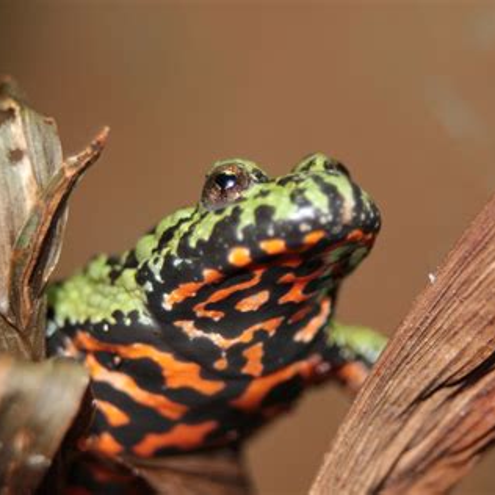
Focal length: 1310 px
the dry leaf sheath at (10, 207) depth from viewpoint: 13.5 centimetres
